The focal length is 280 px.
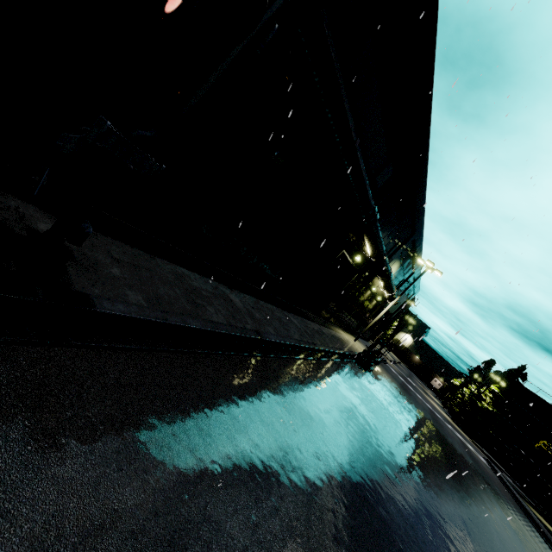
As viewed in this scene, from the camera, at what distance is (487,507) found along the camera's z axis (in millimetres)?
13109

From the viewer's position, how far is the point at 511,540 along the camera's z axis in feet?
37.4

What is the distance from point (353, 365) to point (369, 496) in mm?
11698

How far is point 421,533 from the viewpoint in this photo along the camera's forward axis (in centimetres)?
602

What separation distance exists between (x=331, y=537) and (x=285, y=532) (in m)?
1.00

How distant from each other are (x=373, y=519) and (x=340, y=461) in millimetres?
1070

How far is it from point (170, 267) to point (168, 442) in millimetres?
4312

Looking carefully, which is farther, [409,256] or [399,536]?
[409,256]

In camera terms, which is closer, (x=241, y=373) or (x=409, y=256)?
(x=241, y=373)

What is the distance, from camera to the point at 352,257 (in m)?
18.1

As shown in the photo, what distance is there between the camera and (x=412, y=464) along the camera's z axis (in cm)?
963

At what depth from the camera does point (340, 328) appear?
2684 cm

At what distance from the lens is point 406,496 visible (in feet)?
23.1

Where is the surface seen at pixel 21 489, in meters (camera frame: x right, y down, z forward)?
(-1.84, 1.54, 1.99)

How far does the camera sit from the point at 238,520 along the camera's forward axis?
10.0 feet

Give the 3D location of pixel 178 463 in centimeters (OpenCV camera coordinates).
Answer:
(-108, 209, 307)

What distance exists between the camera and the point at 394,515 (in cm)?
577

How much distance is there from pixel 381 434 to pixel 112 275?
32.8 feet

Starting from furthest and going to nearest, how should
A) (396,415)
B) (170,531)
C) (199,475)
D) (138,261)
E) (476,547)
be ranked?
(396,415) → (476,547) → (138,261) → (199,475) → (170,531)

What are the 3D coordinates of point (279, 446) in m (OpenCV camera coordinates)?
(0.07, 2.91, 4.71)

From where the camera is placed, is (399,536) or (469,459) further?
(469,459)

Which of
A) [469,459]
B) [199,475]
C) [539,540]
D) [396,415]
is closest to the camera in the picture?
[199,475]

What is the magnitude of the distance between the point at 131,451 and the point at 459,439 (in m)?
37.7
